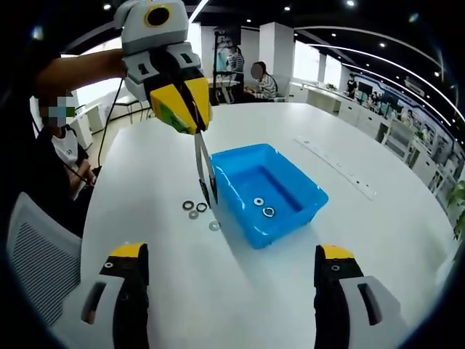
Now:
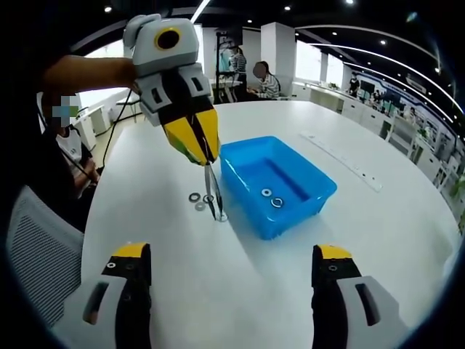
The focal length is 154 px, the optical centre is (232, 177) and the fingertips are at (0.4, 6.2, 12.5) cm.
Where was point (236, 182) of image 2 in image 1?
[228, 191]
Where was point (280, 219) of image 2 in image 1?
[270, 230]
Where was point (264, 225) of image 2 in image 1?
[254, 234]
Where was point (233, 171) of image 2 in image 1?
[226, 178]
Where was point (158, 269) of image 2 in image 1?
[154, 272]
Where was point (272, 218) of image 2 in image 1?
[262, 231]
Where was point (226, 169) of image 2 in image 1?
[219, 176]
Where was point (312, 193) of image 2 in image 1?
[303, 203]
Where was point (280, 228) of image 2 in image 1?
[270, 238]
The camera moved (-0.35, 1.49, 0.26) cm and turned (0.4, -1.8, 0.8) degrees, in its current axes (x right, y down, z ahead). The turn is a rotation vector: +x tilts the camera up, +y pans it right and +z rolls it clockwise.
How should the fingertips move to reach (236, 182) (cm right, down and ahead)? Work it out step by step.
In image 1: (228, 191)
Lens distortion: small
Corrected for the turn = (228, 191) rotated by (-0.4, 1.8, -0.8) degrees = (233, 192)
Shift in y = 192 − 182 = 10 px
Pixels from centre = 192 − 177 = 15 px
Depth = (focal length × move down − pixels from centre × move ahead) ÷ shift = (154 × 1.49 − 15 × 0.26) ÷ 10 = (229.46 − 3.9) ÷ 10 = 225.56 ÷ 10 = 22.6 cm
Right of the camera = (x − centre x) × depth ÷ focal length = (236 − 232) × 22.6 ÷ 154 = 0.6 cm
Down from the camera = (y − centre y) × depth ÷ focal length = (182 − 177) × 22.6 ÷ 154 = 0.7 cm
Offset = (right, down, depth) − fingertips = (0.6, 0.7, 22.6) − (0.4, 6.2, 12.5) = (0.2, -5.5, 10.1) cm
If I closed now, would that point be between the fingertips? no
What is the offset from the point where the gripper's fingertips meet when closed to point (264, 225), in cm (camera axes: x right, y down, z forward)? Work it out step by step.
In image 1: (254, 234)
Lens distortion: too large to triangulate
Estimated depth ≈ 16.4 cm
Right of the camera ≈ 3.5 cm
Down from the camera ≈ 5.3 cm
Offset = (right, down, depth) − fingertips = (3.5, 5.3, 16.4) − (0.4, 6.2, 12.5) = (3.1, -0.9, 3.9) cm
If I closed now, would that point be between the fingertips? no
